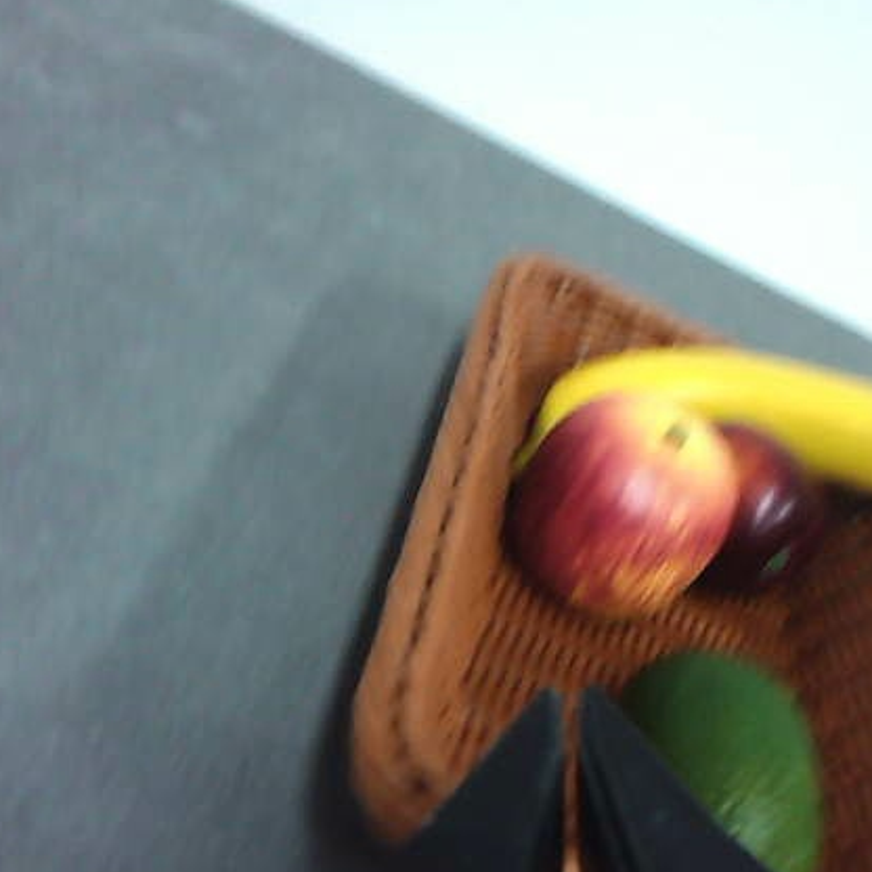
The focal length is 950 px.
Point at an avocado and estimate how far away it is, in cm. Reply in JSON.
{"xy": [736, 755], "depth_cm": 24.0}
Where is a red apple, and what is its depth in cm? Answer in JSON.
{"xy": [617, 502], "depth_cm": 29.4}
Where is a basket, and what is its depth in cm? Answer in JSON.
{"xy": [441, 590], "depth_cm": 22.9}
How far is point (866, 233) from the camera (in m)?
0.696
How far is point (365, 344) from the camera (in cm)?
40.6
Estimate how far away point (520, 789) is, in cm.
9.4
